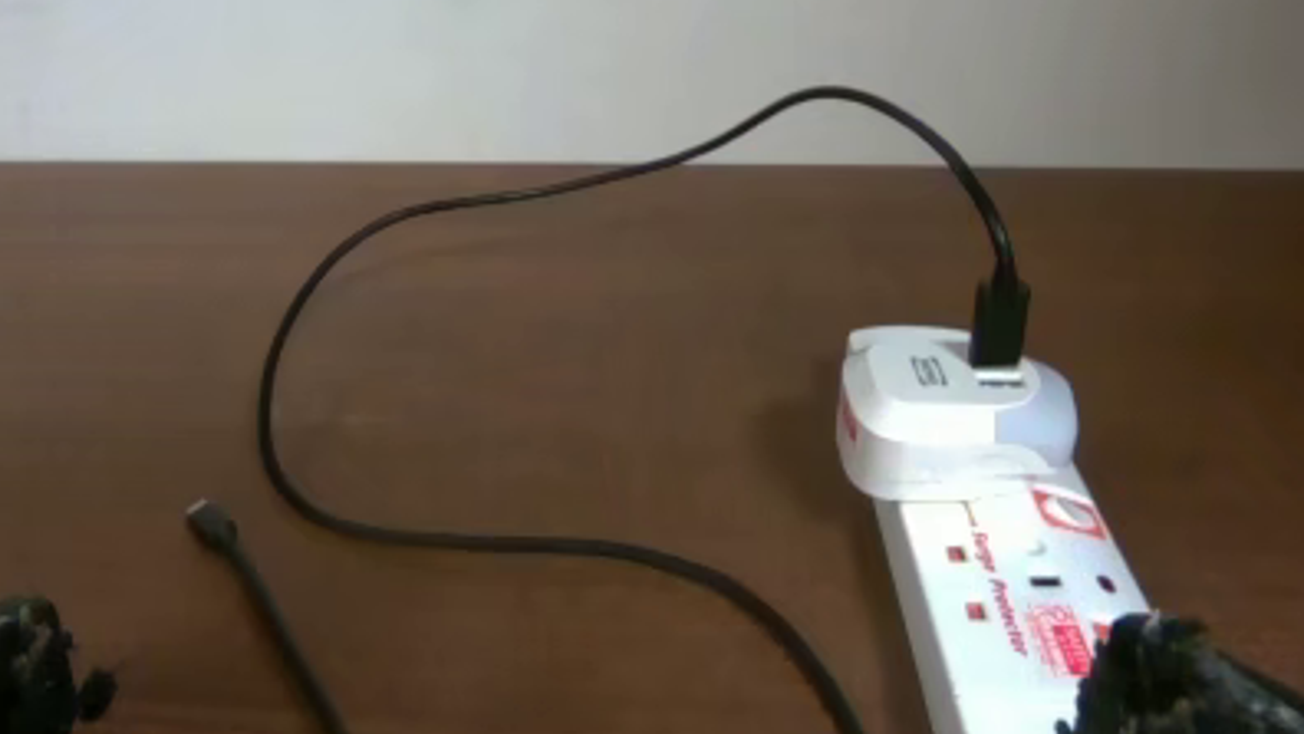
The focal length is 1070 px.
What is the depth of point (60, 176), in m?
0.624
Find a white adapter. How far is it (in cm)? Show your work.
Location: (953, 436)
Edges: (902, 618), (1119, 549)
Span in pixels = √((1119 - 902)² + (618 - 549)²) = 228 px
Real span ≈ 6.9 cm
Distance from the camera = focal length × real span / span in pixels = 1070 × 6.9 / 228 = 32.4 cm
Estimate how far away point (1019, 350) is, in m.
0.328
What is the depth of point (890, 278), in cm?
50.2
